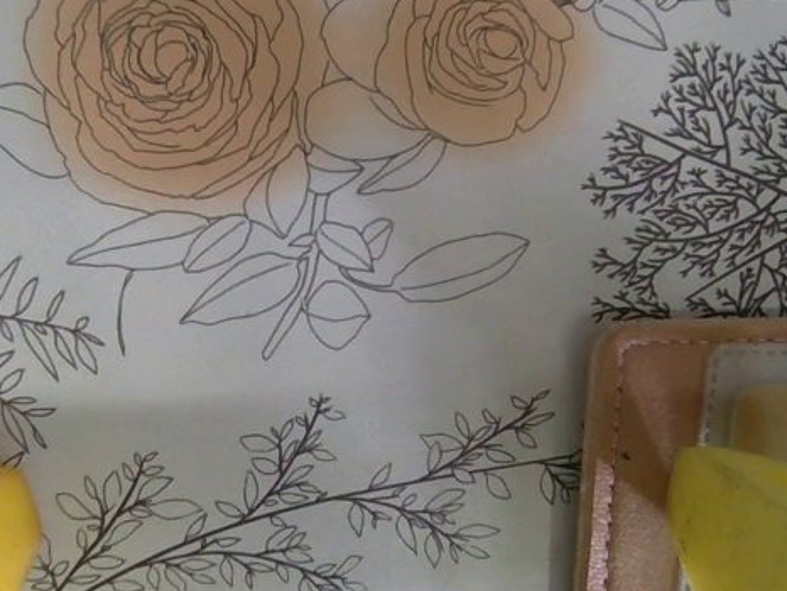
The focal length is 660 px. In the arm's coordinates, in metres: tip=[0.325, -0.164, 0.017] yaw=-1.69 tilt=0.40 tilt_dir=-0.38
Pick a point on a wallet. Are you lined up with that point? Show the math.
Wallet: at (656, 372)
Where the gripper would land: (343, 478)
Offset right in the image ≈ 0.045 m
Offset up in the image ≈ 0.016 m
Image right, in the arm's axes = (cos(yaw), sin(yaw)) = (cos(-1.69), sin(-1.69)) = (-0.119, -0.993)
Image up, in the arm's axes = (-sin(yaw), cos(yaw)) = (0.993, -0.119)
Move = offset right × image right + offset up × image up = 0.045 × (-0.119, -0.993) + 0.016 × (0.993, -0.119) = (0.011, -0.047) m
New position = tip + move = (0.325, -0.164) + (0.011, -0.047) = (0.336, -0.211) m
Distance to move = √(0.011² + (-0.047)²) = 0.048 m
Lined up (within 0.02 m)? 0.048 ≥ 0.02, so no
